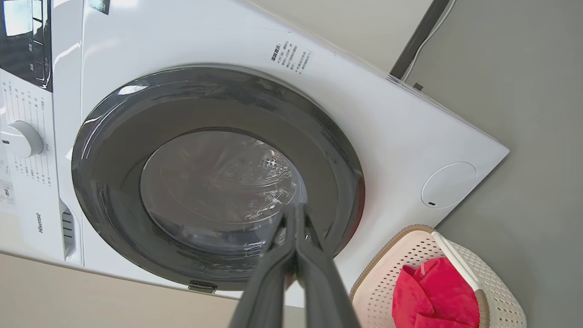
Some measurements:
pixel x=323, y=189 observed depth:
0.414 metres
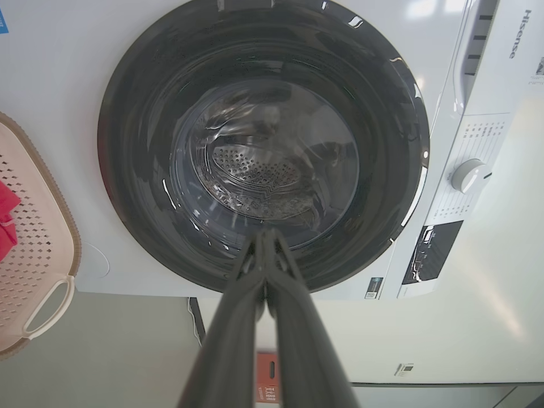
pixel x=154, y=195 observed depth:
0.436 metres
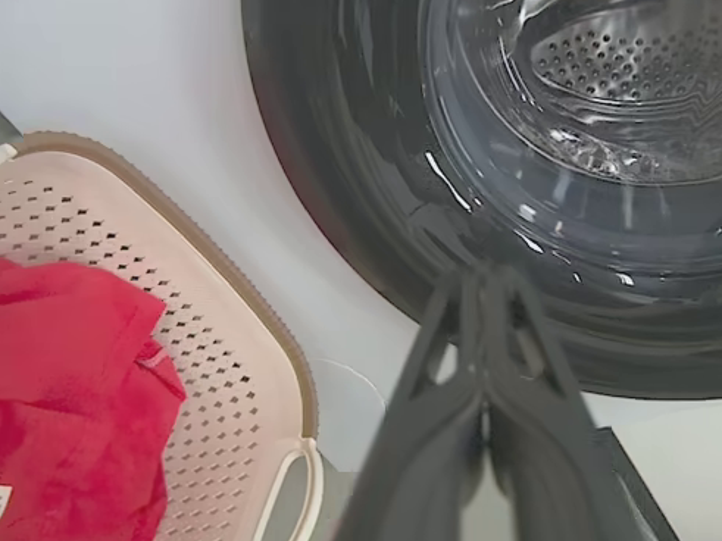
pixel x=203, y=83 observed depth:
0.480 metres
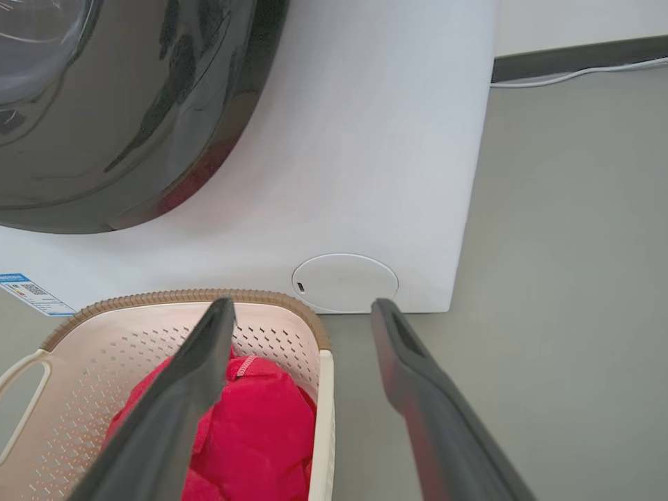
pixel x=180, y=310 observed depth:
0.306 metres
